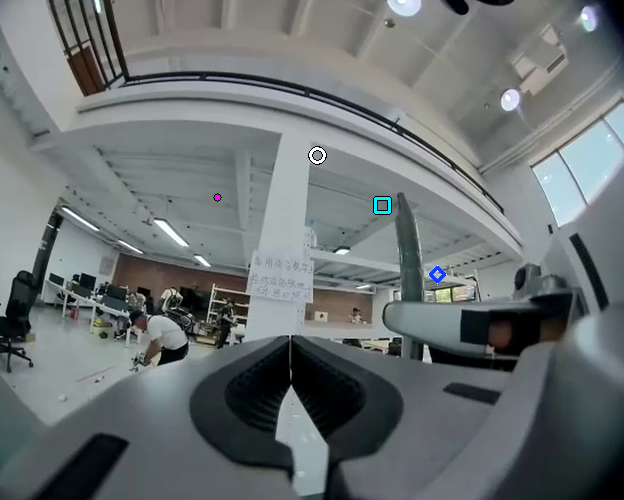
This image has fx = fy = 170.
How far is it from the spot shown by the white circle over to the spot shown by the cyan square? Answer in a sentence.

I get 1.31 metres.

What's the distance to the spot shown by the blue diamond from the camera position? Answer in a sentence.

The spot shown by the blue diamond sits about 1.23 metres away.

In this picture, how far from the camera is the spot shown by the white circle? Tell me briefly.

Depth: 1.20 metres.

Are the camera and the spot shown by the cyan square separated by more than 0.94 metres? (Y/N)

Y

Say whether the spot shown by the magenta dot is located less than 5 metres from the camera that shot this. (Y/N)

Y

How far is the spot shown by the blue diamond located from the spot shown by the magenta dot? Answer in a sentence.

I get 2.63 metres.

